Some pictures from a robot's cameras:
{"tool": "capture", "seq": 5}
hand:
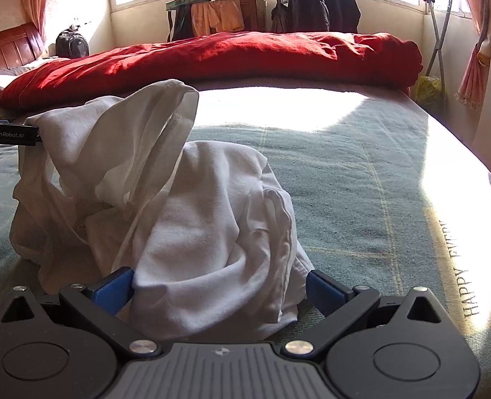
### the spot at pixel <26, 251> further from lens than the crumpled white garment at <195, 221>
Yes

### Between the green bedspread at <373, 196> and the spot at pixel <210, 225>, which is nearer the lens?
The spot at pixel <210, 225>

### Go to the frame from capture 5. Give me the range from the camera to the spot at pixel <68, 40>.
1394 mm

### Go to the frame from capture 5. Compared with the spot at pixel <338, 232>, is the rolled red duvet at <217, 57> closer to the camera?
No

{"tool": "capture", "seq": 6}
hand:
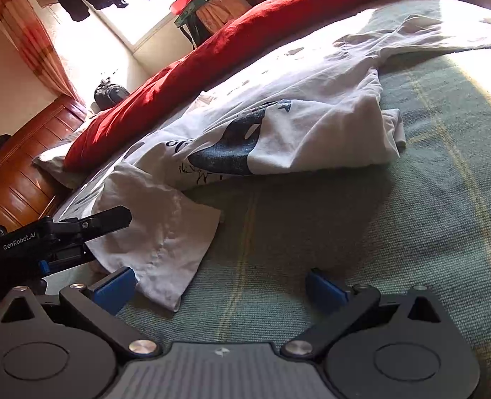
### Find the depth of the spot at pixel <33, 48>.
1227 mm

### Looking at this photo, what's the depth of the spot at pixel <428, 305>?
68 mm

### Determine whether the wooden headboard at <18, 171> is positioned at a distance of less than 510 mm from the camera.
No

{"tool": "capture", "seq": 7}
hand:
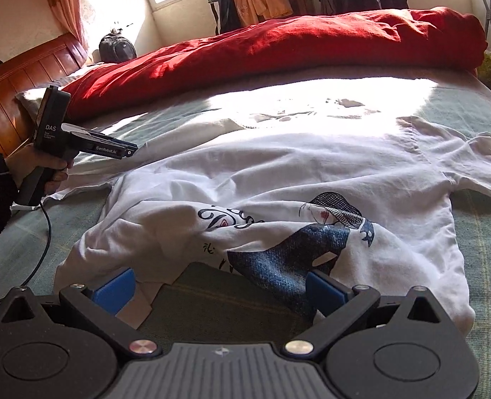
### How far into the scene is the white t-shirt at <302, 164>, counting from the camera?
285 mm

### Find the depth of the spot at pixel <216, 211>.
201 mm

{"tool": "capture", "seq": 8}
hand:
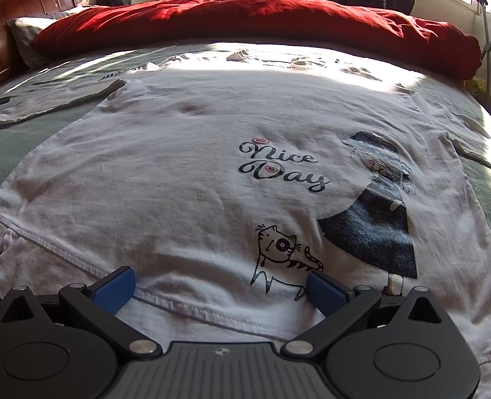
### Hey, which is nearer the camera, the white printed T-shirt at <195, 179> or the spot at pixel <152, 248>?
The spot at pixel <152, 248>

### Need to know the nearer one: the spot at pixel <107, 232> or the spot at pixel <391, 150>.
The spot at pixel <107, 232>

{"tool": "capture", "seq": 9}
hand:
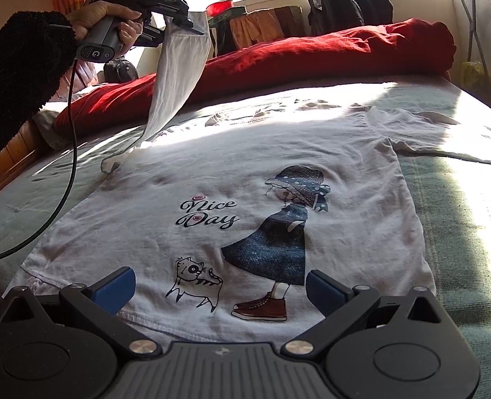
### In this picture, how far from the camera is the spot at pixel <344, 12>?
1171 mm

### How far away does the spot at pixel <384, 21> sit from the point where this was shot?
1425 mm

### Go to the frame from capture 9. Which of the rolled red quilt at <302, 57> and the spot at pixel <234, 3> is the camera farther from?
The spot at pixel <234, 3>

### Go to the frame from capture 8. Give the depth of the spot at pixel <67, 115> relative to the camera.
309 mm

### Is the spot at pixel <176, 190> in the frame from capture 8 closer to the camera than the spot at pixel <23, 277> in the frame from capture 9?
Yes

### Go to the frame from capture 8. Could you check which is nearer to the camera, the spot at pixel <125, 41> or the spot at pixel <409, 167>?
The spot at pixel <409, 167>

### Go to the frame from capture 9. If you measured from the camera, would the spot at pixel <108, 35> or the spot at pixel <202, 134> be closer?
The spot at pixel <108, 35>

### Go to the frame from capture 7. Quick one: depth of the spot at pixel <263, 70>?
655 mm

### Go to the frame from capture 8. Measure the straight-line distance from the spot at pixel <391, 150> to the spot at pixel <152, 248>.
227 mm

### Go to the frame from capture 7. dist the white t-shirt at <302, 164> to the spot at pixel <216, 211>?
128 mm

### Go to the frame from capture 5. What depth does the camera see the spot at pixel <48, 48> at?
1300 mm

